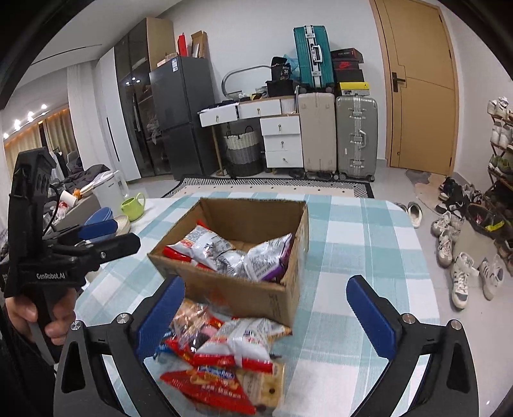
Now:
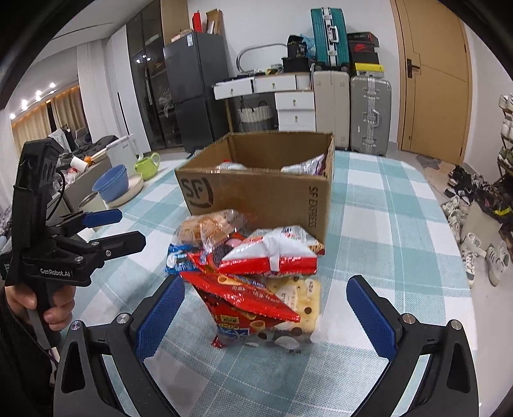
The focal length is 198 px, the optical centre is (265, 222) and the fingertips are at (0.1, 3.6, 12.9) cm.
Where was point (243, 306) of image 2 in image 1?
[209, 403]
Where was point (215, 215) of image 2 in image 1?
[186, 310]
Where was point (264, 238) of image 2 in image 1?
[228, 340]
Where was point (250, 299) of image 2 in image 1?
[215, 396]
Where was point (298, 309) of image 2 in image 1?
[264, 390]
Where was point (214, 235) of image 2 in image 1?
[187, 327]
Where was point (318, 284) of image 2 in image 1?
[282, 368]
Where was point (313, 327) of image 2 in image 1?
[276, 404]
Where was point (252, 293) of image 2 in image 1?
[218, 391]
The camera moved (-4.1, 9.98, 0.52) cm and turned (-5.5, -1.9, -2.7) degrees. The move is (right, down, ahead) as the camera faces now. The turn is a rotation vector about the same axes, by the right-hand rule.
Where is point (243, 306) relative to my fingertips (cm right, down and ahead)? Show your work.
Same point in image 1: (209, 403)
Lens distortion: too large to triangulate
Depth ≈ 13.8 cm
Right of the camera ≈ -1.7 cm
Down from the camera ≈ 6.2 cm
From the fingertips = (right, down, depth) − fingertips = (-1.7, 6.2, 13.8) − (0.1, 3.6, 12.9) = (-1.8, 2.6, 0.9) cm
Between the fingers? no
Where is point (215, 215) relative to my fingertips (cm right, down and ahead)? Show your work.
Same point in image 1: (186, 310)
Lens distortion: too large to triangulate
Depth ≈ 24.3 cm
Right of the camera ≈ -6.3 cm
Down from the camera ≈ -0.9 cm
From the fingertips = (right, down, depth) − fingertips = (-6.3, -0.9, 24.3) − (0.1, 3.6, 12.9) = (-6.4, -4.5, 11.4) cm
Between the fingers? no
